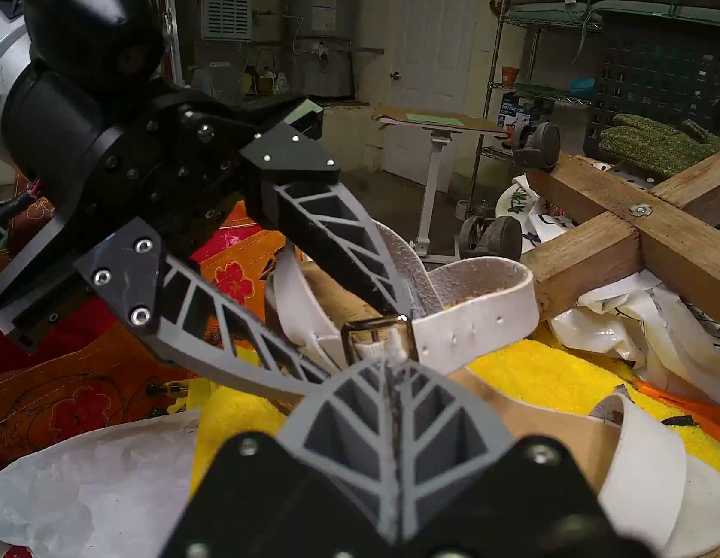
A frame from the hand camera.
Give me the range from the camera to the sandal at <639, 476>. around 14 cm
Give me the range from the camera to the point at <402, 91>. around 314 cm
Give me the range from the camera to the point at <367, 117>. around 332 cm
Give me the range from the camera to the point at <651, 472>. around 14 cm
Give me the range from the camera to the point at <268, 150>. around 18 cm
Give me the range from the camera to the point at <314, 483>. around 7 cm
